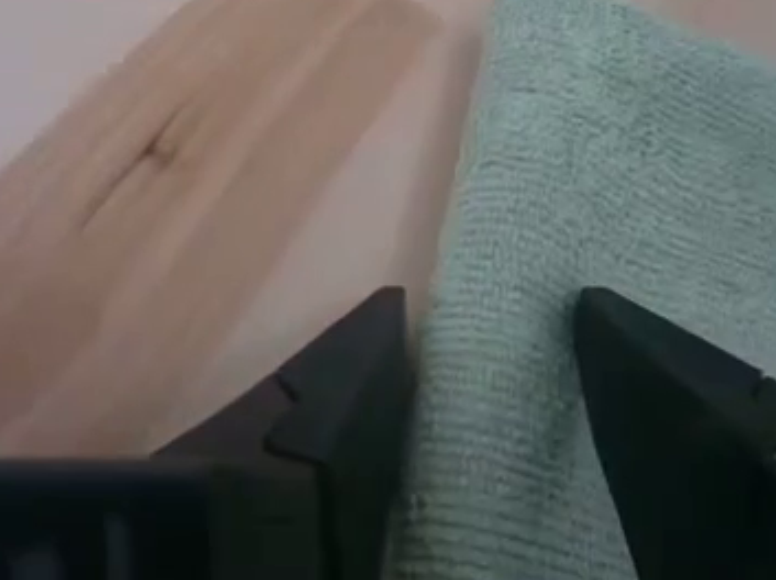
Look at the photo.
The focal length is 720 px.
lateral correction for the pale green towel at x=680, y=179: right
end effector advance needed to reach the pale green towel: 3.3 cm
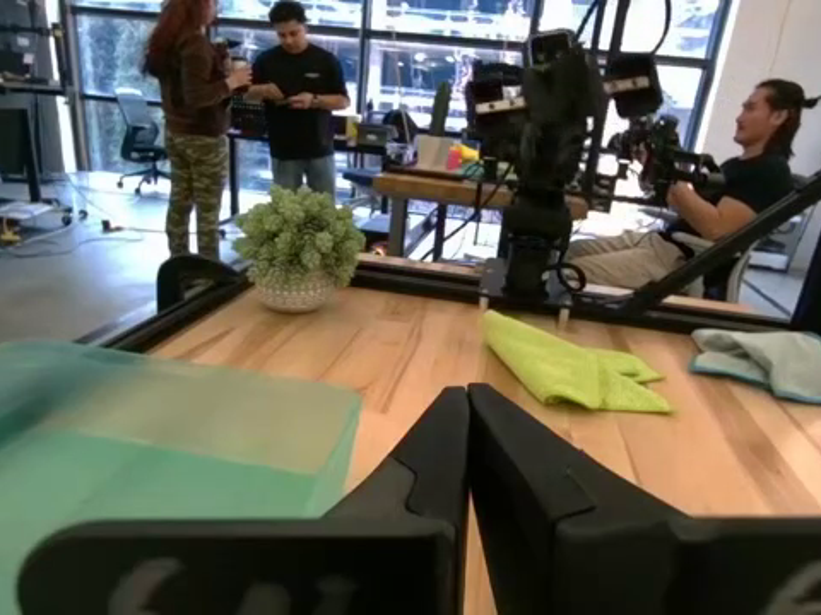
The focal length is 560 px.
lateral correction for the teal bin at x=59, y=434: left
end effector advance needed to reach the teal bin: 24.0 cm
